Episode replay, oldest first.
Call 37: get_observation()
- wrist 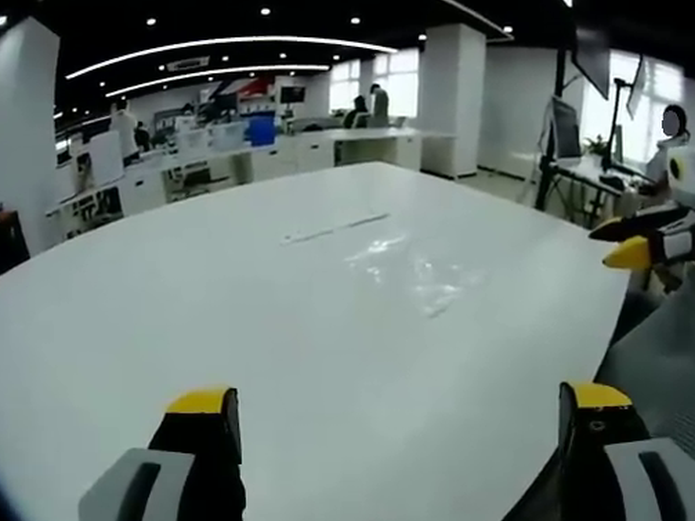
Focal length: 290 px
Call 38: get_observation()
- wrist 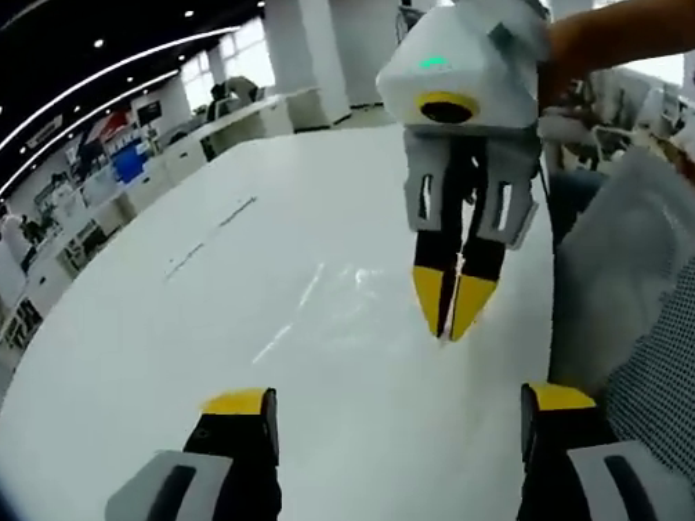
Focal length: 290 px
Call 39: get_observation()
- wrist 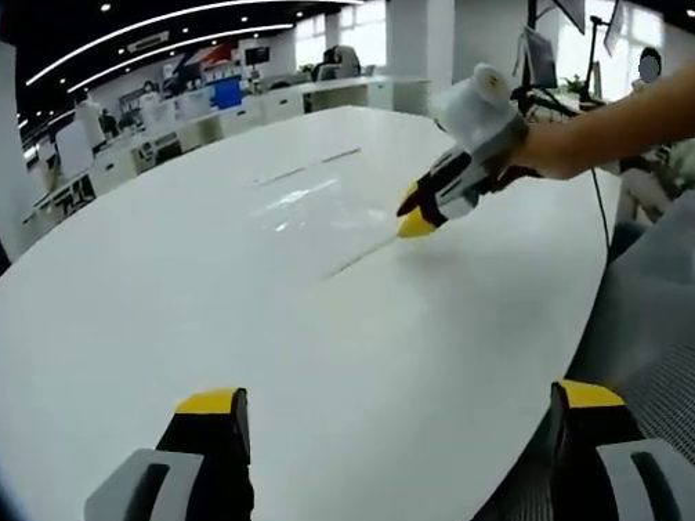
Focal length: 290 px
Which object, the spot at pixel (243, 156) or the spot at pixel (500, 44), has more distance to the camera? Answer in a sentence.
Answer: The farther one is the spot at pixel (500, 44).
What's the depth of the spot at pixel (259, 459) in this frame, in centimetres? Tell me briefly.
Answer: Maybe 17.7 centimeters.
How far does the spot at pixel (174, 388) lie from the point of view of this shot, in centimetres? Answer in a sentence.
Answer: That's 22.7 centimeters.
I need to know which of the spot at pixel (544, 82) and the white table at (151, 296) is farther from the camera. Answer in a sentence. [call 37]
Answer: The spot at pixel (544, 82) is the farther one.
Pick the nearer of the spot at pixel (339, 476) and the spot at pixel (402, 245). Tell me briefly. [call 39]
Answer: Going with the spot at pixel (339, 476).
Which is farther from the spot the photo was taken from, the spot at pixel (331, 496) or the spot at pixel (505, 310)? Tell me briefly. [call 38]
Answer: The spot at pixel (505, 310).
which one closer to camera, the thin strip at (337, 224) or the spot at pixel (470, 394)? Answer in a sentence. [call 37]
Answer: Pretty sure it's the spot at pixel (470, 394).
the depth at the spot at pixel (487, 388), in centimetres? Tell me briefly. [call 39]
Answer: 19.9 centimeters or so.
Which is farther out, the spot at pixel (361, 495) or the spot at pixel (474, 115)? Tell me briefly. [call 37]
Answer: Farther: the spot at pixel (474, 115)
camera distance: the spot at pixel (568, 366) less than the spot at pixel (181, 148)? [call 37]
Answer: yes
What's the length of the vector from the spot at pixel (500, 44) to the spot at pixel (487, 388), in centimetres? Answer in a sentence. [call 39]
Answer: I get 487.9 centimeters.
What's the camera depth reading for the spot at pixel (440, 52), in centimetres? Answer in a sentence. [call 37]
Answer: I'd say 351.7 centimeters.
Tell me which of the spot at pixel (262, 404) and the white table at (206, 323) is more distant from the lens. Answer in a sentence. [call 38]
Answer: It would be the white table at (206, 323).
